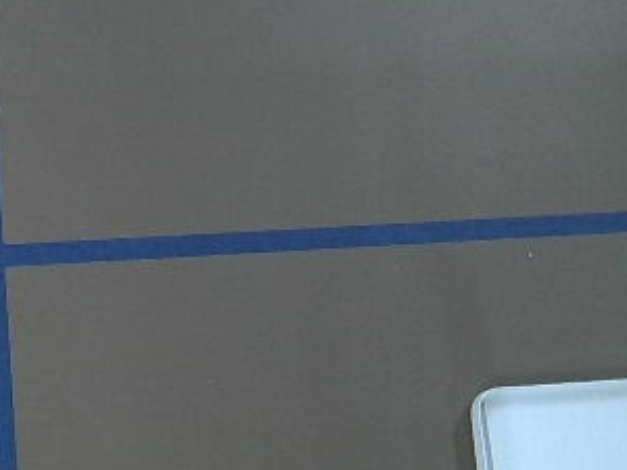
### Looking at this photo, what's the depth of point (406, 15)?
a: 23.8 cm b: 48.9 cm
b

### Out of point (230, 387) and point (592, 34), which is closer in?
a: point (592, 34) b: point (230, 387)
b

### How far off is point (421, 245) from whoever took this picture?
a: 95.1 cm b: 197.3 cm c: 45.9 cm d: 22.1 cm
c

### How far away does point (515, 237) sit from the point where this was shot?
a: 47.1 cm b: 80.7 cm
a

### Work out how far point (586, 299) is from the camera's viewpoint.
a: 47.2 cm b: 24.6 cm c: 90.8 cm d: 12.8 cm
a

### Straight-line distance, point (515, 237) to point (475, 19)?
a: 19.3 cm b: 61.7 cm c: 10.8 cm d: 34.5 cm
c

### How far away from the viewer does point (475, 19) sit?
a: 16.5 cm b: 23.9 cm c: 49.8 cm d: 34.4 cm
c

